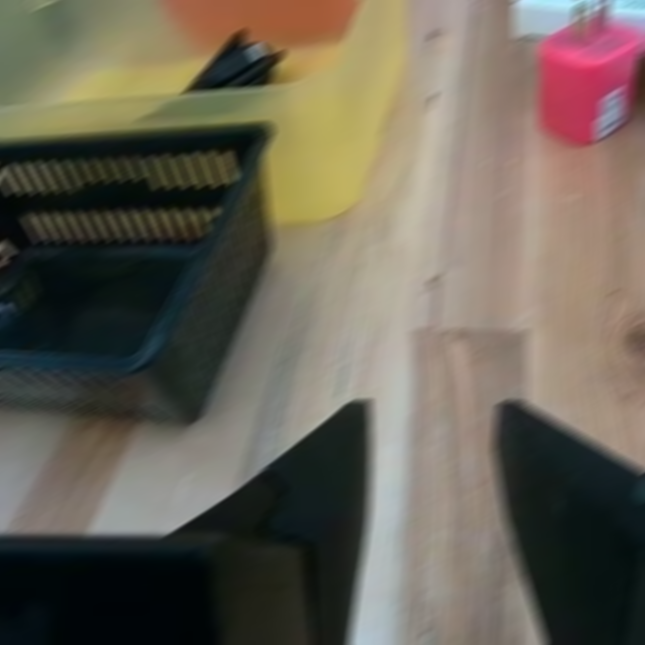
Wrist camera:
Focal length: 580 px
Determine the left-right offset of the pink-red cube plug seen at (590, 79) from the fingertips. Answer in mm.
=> Right 73 mm
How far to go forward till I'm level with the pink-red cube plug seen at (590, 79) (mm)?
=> 158 mm
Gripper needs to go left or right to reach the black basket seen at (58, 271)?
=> Left
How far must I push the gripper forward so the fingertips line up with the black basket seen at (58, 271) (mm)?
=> 158 mm
